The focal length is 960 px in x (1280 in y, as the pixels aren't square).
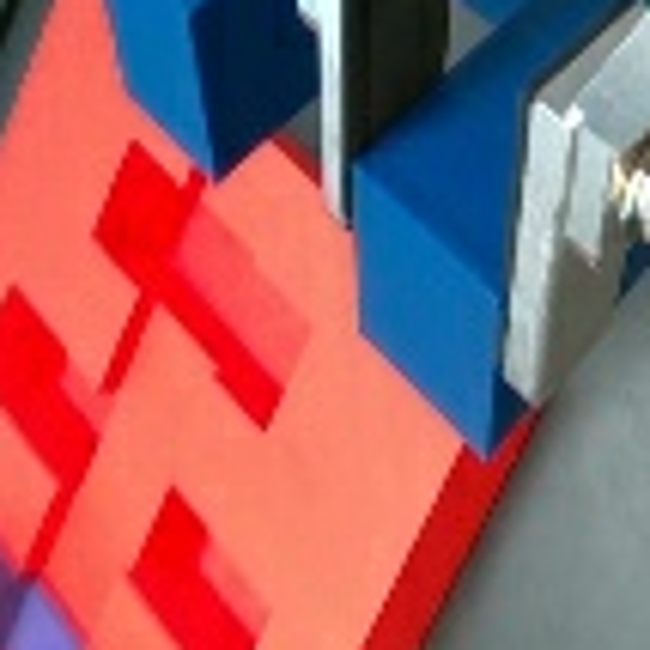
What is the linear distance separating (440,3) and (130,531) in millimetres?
254

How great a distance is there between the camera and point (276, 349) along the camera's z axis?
1.289 feet

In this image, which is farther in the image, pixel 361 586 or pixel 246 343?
pixel 246 343

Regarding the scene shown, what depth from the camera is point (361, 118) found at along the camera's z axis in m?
0.159

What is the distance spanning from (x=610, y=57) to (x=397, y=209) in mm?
44

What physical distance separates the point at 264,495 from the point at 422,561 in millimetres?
58

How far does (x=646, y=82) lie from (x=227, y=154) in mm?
109

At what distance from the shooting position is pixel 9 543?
1.291 ft

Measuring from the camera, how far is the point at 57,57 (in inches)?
16.00

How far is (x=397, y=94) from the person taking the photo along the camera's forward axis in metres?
0.162

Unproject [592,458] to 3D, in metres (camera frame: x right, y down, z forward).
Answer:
(0.094, 0.035, 0.326)

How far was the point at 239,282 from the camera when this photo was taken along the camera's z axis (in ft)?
1.332

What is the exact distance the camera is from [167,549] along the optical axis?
38.2 cm

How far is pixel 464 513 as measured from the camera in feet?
1.062

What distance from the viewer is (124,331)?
374 mm

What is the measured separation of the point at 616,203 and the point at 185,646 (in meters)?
0.266

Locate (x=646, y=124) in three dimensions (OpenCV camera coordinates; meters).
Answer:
(0.038, -0.018, 0.112)

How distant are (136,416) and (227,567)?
0.196ft

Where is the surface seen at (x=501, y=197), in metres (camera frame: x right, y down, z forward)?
(0.029, -0.015, 0.154)
